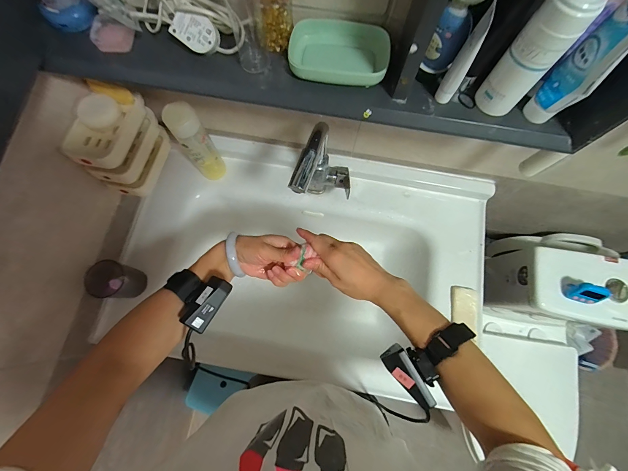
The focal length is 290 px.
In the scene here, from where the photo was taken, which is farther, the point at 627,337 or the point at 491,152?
the point at 627,337

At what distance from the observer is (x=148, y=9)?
0.402 metres

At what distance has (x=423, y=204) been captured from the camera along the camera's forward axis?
0.689 m

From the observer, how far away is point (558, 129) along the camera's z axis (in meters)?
0.357

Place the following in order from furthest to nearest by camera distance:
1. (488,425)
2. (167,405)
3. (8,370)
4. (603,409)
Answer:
(603,409), (167,405), (8,370), (488,425)

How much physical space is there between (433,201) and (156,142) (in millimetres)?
623

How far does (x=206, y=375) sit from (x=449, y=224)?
929mm

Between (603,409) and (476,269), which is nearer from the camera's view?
(476,269)

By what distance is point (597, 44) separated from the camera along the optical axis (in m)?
0.269

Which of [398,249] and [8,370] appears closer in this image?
[8,370]

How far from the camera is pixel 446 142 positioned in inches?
23.04

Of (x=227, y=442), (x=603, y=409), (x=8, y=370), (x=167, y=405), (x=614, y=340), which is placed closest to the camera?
(x=227, y=442)

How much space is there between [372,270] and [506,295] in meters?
0.597

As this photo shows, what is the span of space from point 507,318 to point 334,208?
75.4cm

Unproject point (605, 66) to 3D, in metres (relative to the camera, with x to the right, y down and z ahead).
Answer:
(0.272, -0.158, 0.267)

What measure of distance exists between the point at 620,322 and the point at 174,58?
103.9cm

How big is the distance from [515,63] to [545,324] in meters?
0.981

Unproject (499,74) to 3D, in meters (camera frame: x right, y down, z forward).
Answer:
(0.210, -0.182, 0.323)

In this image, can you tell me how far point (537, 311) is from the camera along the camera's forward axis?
27.74 inches

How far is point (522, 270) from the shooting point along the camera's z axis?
0.728 m

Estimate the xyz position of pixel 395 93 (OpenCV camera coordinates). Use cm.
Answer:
(10.1, -17.5, 35.3)

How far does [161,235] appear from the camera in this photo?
0.662 meters

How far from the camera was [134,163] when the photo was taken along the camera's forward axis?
1.693 ft
